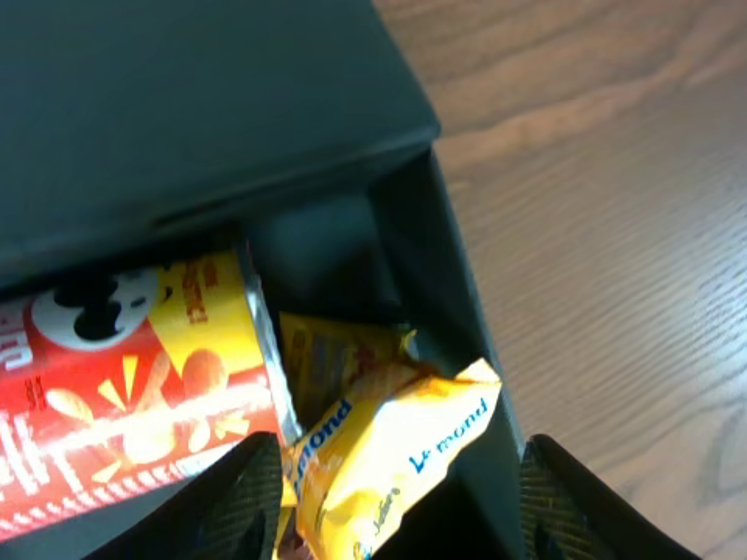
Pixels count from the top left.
**Question:** Which way does the yellow-and-red packet at (364,465) slide in the picture if it's pulled away from the lid, right or left?
1. left
2. right
**Answer:** 2. right

**Question:** If the photo were rotated a quarter turn clockwise, would the lid end up nearer the bottom or top?
1. top
2. bottom
**Answer:** 1. top

**Question:** Plotting raw top-origin pixel (x, y) centers on a standard y-up chart, which point sits nearer the chart's bottom, the lid or the yellow-and-red packet at (364,465)?
1. the lid
2. the yellow-and-red packet
**Answer:** 1. the lid

